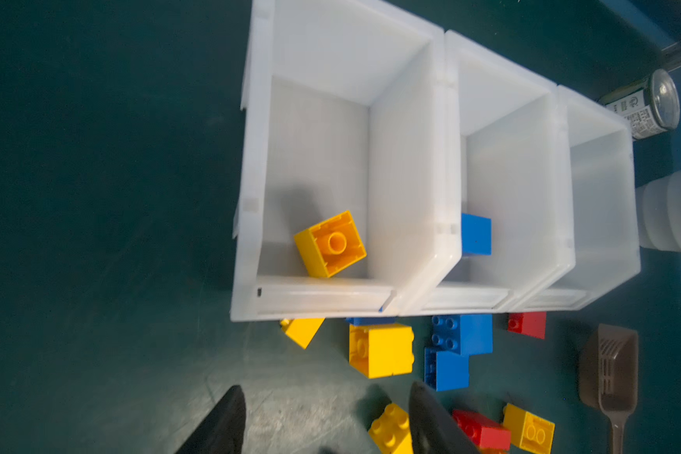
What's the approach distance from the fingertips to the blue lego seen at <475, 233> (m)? Approx. 0.144 m
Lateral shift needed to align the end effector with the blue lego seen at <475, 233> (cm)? 13.3 cm right
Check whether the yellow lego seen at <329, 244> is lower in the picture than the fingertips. No
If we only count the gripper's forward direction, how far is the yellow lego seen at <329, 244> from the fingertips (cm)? Approx. 9.6 cm
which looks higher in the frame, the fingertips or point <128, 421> The fingertips
